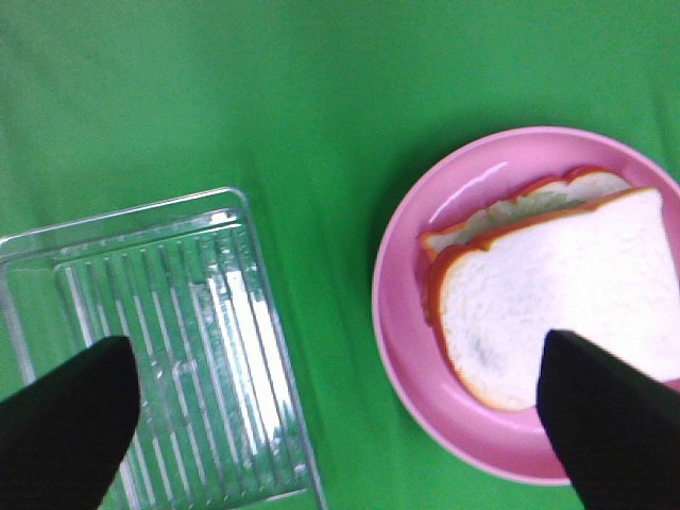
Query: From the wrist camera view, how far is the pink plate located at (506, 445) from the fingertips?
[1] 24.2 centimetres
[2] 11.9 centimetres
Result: [1] 24.2 centimetres
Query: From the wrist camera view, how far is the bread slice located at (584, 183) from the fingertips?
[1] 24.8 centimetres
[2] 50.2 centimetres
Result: [1] 24.8 centimetres
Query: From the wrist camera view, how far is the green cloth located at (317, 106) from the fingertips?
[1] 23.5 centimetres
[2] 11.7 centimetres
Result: [1] 23.5 centimetres
